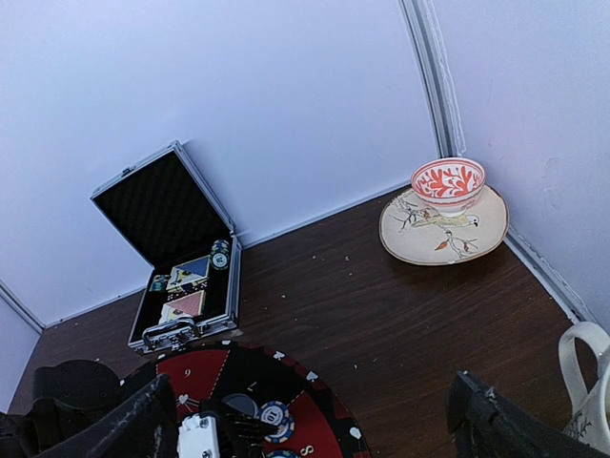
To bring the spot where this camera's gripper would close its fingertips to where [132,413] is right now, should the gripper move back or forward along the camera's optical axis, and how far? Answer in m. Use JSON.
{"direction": "back", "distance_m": 0.026}

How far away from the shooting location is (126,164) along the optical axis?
0.530 m

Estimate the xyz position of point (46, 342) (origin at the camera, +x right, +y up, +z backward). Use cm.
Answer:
(-71.1, -31.1, -63.2)

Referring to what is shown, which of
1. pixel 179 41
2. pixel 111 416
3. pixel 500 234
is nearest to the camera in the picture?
pixel 111 416

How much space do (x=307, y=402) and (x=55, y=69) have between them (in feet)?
2.182

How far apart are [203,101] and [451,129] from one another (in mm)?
441

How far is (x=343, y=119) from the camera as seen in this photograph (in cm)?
54.1

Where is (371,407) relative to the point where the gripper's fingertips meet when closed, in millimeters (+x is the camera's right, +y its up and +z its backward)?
(63, -134, -205)

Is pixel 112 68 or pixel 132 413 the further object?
pixel 112 68

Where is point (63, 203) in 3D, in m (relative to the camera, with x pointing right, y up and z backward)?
(-0.522, 0.048, -0.547)

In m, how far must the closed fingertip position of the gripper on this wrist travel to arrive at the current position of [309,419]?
0.265

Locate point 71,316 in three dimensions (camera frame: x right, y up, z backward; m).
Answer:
(-0.646, -0.243, -0.688)

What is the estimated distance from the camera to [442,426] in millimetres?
251

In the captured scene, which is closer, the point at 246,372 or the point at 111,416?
the point at 111,416

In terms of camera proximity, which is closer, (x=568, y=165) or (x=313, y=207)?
(x=568, y=165)

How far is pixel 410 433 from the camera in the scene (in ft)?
0.851

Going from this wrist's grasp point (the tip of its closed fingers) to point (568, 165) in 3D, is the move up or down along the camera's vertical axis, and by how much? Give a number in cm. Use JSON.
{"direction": "up", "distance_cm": 12.4}

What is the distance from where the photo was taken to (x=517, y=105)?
336 mm

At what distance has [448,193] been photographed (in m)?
0.483

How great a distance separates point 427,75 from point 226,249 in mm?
476

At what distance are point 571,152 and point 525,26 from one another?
0.145m

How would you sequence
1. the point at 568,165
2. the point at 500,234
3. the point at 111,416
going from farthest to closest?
the point at 500,234
the point at 568,165
the point at 111,416

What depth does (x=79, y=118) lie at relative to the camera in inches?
18.42

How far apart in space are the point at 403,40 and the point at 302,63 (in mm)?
179

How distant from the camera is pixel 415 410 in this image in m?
0.277

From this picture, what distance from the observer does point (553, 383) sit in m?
0.230

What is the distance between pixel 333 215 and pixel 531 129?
376 mm
